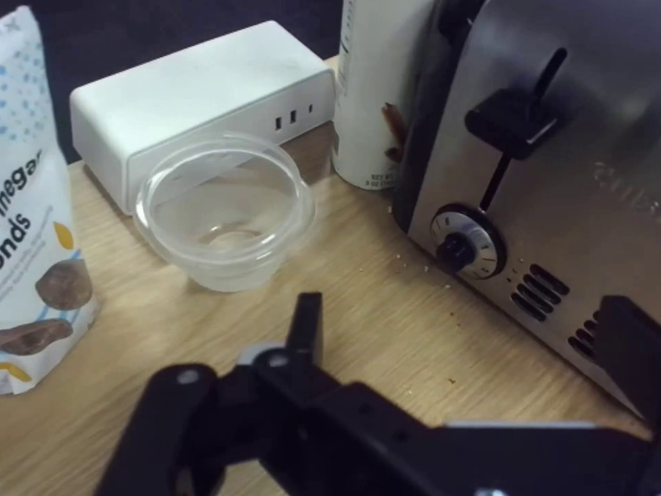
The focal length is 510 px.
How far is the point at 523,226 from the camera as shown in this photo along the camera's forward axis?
25.5 cm

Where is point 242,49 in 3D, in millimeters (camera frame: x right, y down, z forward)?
(-64, -145, 376)

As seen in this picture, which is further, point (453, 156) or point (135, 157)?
point (135, 157)

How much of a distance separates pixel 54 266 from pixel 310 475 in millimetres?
199

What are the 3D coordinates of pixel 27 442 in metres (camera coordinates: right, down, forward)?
(-0.149, 0.096, 0.262)

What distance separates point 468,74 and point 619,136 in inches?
2.74

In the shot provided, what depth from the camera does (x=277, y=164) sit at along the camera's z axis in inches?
12.06

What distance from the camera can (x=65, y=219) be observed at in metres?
0.254

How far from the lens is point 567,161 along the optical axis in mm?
215

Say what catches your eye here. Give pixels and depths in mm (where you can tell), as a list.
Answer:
- silver dial [458, 251]: 280 mm
- white power box [197, 103]: 339 mm
- white almond bag [5, 220]: 213 mm
- clear plastic tub [224, 213]
- tall white can [372, 97]: 309 mm
- black lever [513, 122]: 203 mm

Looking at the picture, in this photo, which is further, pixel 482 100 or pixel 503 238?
pixel 503 238

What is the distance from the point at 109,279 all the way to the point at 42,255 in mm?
81

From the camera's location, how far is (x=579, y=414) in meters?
0.281

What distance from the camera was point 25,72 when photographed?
0.689ft

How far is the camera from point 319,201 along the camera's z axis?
363 mm

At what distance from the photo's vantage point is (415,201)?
1.012 ft

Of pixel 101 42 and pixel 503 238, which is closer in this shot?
pixel 503 238

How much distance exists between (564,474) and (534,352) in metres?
0.238
